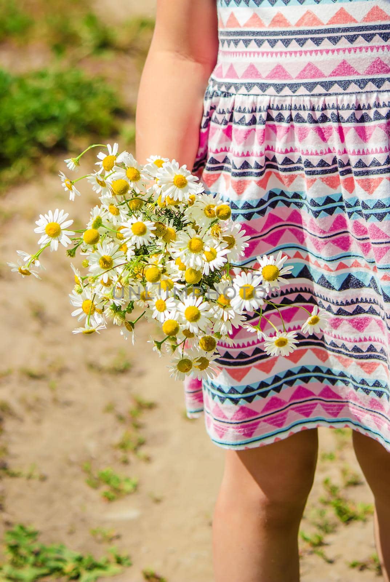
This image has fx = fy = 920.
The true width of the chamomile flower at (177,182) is 40 mm.
